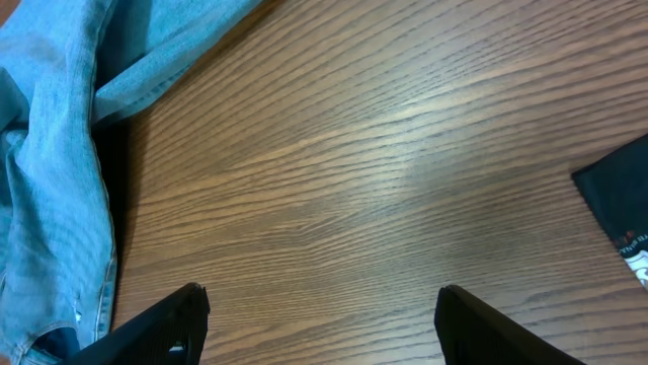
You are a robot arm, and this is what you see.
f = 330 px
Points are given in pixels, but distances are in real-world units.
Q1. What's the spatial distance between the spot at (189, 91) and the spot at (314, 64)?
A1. Somewhere around 137 mm.

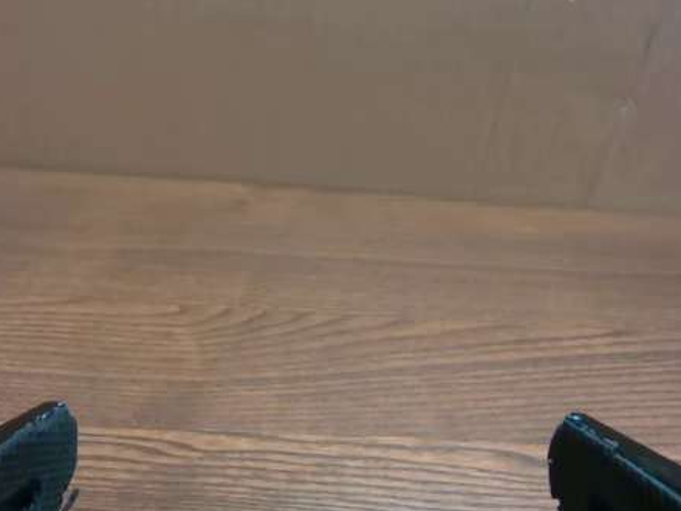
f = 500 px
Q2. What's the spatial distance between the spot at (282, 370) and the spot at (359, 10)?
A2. Somewhere around 383 mm.

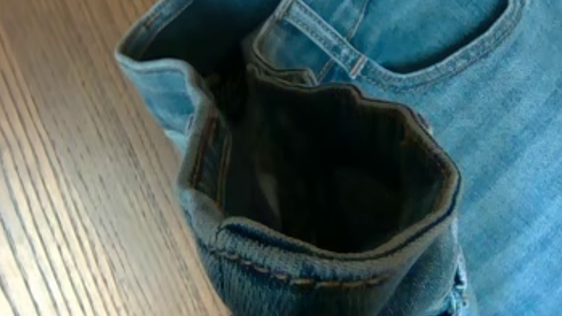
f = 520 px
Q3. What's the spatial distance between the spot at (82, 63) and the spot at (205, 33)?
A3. Somewhere around 65 mm.

